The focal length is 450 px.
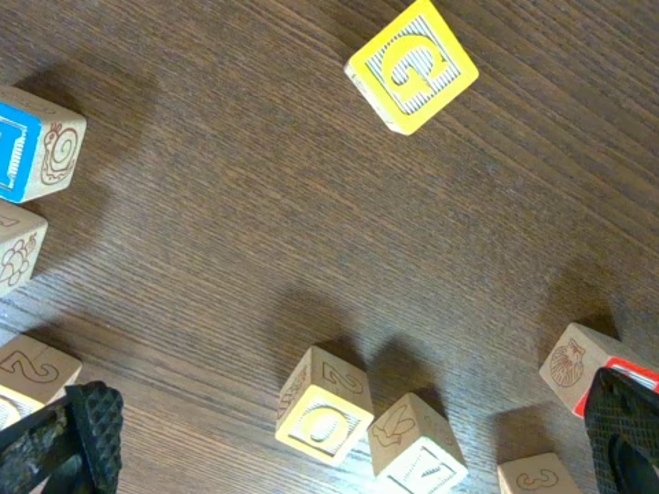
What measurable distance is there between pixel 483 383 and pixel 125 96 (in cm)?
19.7

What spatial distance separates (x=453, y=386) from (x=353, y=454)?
6.1cm

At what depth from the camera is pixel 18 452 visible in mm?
67

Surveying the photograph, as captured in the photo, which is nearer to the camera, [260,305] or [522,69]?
[522,69]

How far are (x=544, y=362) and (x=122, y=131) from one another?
20.9 cm

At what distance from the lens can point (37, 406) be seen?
0.567 feet

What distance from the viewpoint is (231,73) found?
0.167 m

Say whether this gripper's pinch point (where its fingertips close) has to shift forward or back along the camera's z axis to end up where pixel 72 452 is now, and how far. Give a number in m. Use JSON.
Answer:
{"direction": "back", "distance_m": 0.019}

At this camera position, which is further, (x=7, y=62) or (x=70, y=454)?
(x=7, y=62)

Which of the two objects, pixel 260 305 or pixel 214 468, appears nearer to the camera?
pixel 260 305

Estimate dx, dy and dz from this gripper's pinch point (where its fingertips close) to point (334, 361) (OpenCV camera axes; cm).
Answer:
(0.1, 1.7, 10.2)

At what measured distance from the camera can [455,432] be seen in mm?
218

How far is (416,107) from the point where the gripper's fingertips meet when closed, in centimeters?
9.5

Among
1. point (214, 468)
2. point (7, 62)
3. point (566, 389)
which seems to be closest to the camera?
point (7, 62)

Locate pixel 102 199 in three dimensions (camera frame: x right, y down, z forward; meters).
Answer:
(-0.091, -0.019, 0.180)

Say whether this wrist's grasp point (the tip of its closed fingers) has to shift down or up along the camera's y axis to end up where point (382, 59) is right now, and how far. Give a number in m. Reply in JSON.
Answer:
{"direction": "up", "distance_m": 0.092}

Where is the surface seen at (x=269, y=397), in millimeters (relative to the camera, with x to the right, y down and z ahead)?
(-28, 70, 209)

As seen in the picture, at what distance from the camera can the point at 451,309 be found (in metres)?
0.197

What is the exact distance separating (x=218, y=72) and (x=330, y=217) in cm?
7.0

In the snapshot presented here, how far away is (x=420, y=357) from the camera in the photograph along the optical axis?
20.5 centimetres

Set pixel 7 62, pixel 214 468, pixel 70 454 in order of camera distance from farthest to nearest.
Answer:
pixel 214 468, pixel 7 62, pixel 70 454

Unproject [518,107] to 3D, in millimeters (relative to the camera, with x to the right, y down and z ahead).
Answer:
(74, -55, 173)

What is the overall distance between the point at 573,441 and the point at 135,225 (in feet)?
0.763

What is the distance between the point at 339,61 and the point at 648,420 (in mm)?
145

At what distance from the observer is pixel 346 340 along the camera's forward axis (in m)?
0.201

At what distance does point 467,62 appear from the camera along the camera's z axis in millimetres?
139

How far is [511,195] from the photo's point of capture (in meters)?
0.183
